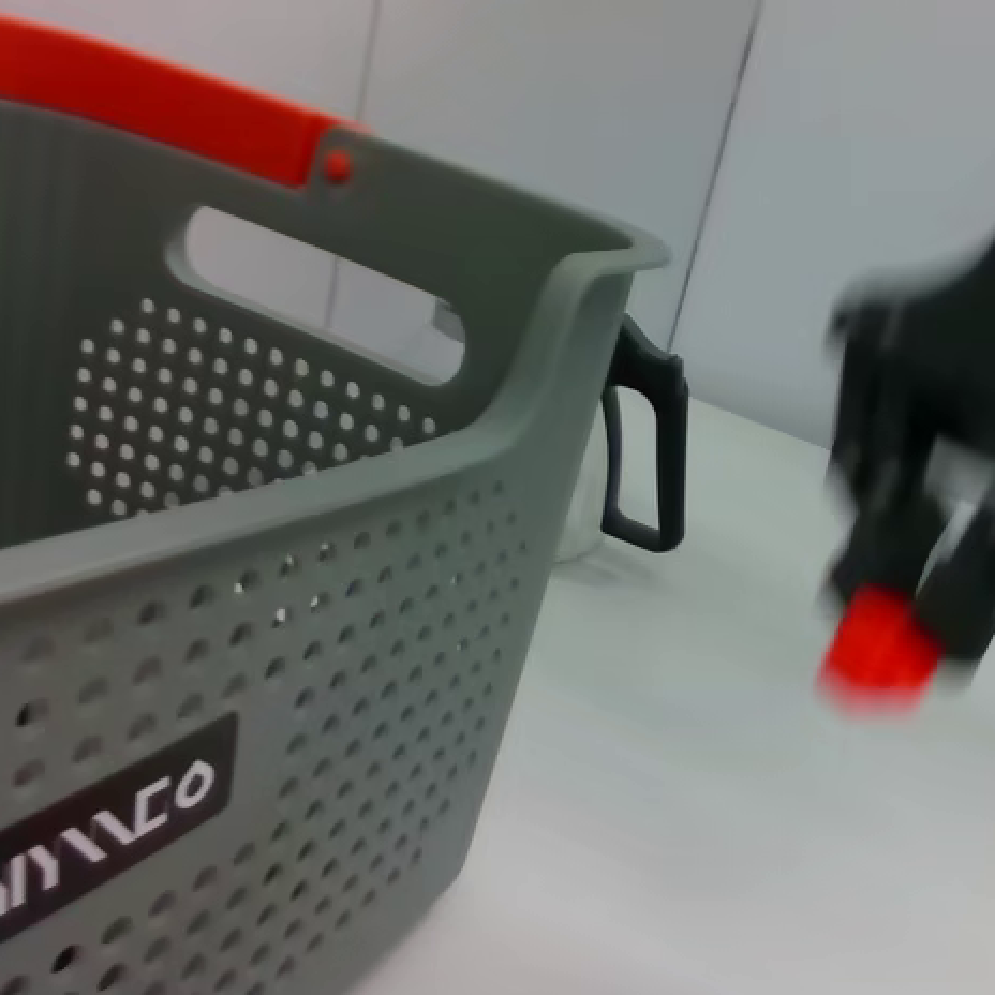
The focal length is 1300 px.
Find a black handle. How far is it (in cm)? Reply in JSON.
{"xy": [646, 369], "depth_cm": 58.4}
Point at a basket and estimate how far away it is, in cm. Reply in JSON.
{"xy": [249, 663], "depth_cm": 22.9}
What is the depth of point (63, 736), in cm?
19.6
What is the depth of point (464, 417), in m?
0.382
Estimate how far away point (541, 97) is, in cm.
72.3
